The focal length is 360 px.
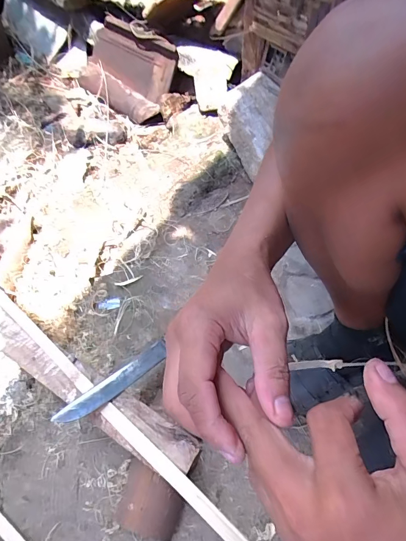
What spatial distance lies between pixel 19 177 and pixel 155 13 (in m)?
0.520

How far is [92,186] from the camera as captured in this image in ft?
2.717

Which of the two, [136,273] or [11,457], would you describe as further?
[136,273]

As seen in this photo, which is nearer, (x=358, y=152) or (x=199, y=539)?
(x=358, y=152)

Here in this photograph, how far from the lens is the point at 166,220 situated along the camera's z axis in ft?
2.456

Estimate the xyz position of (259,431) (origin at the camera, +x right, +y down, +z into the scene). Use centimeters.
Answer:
(3.1, 8.9, 19.9)

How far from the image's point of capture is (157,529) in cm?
45.6

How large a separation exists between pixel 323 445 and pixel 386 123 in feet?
0.530

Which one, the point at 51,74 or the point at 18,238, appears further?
the point at 51,74

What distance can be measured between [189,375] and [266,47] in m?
0.762

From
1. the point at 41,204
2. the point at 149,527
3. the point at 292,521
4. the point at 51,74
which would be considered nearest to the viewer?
the point at 292,521

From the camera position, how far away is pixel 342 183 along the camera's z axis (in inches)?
8.07

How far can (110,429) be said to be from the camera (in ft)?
1.572

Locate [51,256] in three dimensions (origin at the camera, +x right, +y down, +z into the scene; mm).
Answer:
(-301, -28, 718)

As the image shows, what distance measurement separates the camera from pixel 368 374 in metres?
0.205

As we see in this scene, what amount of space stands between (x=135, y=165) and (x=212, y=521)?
0.707 m

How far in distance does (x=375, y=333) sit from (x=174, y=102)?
2.454ft

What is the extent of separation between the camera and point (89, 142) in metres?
0.889

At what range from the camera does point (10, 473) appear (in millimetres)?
531

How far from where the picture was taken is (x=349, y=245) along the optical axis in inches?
9.48

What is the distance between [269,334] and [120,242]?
556mm

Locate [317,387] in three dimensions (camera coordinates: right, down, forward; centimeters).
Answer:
(16.2, 16.6, 51.0)

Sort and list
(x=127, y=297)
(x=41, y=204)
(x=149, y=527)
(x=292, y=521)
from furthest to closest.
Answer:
1. (x=41, y=204)
2. (x=127, y=297)
3. (x=149, y=527)
4. (x=292, y=521)
